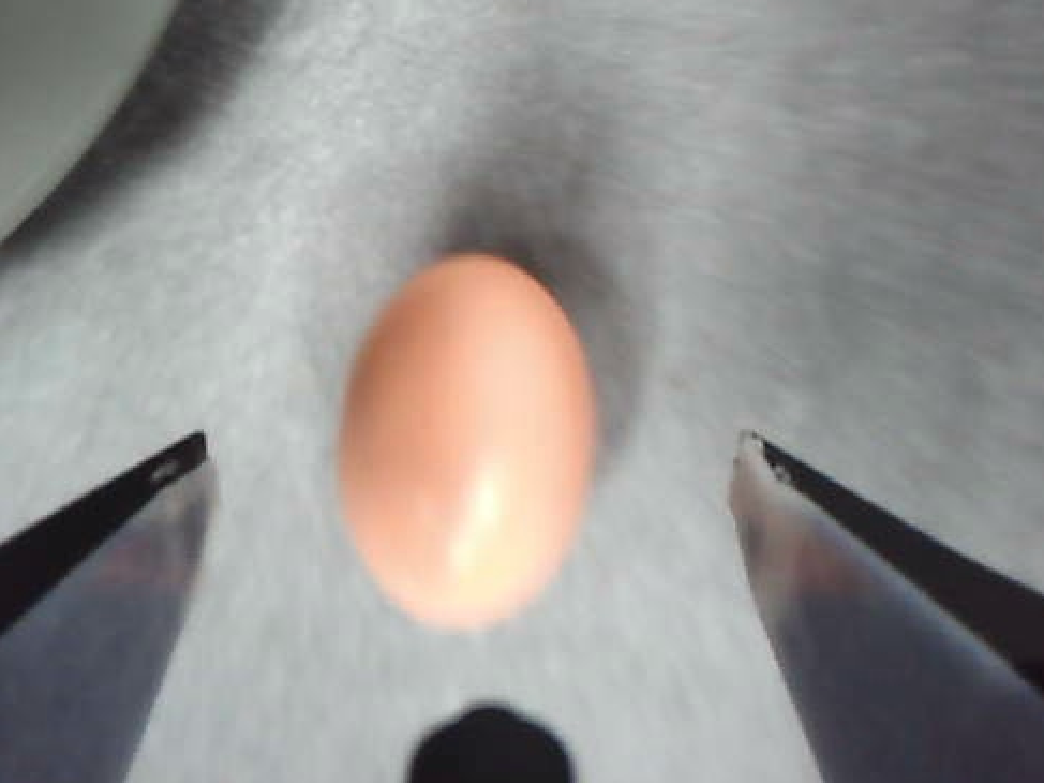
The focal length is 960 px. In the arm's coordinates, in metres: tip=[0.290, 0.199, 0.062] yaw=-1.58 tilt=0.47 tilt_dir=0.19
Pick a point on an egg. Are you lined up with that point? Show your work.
Egg: at (468, 438)
Where the gripper would land: (485, 446)
Offset right in the picture ≈ -0.003 m
Offset up in the picture ≈ 0.001 m
Picture right, in the arm's axes = (cos(yaw), sin(yaw)) = (cos(-1.58), sin(-1.58)) = (-0.009, -1.000)
Picture up, in the arm's axes = (-sin(yaw), cos(yaw)) = (1.000, -0.009)
Move = offset right × picture right + offset up × picture up = -0.003 × (-0.009, -1.000) + 0.001 × (1.000, -0.009) = (0.001, 0.003) m
New position = tip + move = (0.290, 0.199) + (0.001, 0.003) = (0.291, 0.202) m
Length of the move = √(0.001² + 0.003²) = 0.003 m
Lined up (within 0.02 m)? 0.003 < 0.02, so yes
